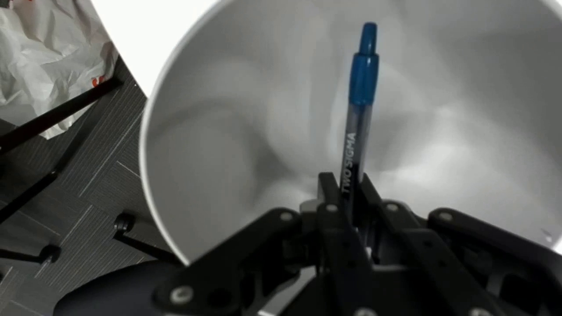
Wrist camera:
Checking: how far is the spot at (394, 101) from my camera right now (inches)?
Roughly 6.6 in
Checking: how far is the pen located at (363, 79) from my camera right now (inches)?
Roughly 5.1 in
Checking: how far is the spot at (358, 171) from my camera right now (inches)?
Roughly 5.9 in
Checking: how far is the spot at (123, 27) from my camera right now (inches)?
Roughly 6.3 in
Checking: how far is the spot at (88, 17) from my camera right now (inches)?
Roughly 28.8 in
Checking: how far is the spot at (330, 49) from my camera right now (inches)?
Roughly 5.9 in
